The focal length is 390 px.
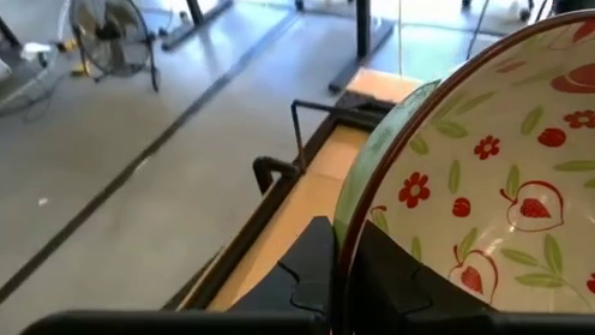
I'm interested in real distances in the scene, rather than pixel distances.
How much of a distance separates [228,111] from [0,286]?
4.250 ft

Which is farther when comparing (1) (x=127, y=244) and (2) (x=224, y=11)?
(2) (x=224, y=11)

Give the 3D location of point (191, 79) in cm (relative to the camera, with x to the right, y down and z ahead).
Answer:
(-66.4, -54.7, 243.0)

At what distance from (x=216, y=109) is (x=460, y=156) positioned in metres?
2.145

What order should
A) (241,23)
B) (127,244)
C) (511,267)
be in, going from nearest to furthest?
1. (511,267)
2. (127,244)
3. (241,23)

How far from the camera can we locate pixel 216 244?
1.576 m

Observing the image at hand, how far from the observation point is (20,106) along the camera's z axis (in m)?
2.479

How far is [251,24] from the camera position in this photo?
2.815m

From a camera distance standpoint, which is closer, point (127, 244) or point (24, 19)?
point (127, 244)

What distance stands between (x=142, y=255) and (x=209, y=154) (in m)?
0.591

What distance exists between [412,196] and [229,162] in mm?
1797

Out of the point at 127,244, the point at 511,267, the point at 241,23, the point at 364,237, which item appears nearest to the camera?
the point at 364,237

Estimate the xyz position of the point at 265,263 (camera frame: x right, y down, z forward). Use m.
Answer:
(-0.041, 0.125, 0.505)

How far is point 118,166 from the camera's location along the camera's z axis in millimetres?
1974

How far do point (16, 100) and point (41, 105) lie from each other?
235mm

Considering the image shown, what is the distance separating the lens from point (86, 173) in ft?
6.462

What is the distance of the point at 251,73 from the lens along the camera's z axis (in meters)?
2.388

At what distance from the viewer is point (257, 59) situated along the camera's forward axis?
2497 mm

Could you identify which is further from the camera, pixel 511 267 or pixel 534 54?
pixel 511 267

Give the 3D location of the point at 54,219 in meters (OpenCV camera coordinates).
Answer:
(-1.123, 0.238, 1.788)

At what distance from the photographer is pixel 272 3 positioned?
3010mm

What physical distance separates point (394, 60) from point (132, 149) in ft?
5.065

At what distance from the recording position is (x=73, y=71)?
2689 mm
